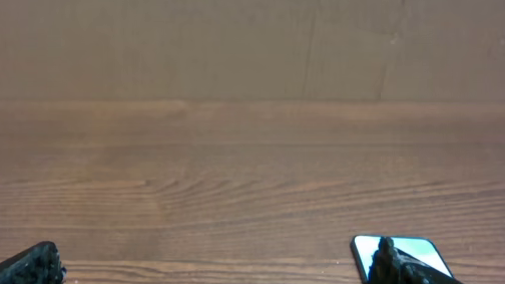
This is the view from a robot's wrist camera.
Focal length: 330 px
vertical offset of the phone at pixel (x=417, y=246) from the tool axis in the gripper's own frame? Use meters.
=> 0.144 m down
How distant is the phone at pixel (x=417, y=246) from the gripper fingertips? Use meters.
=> About 0.281 m
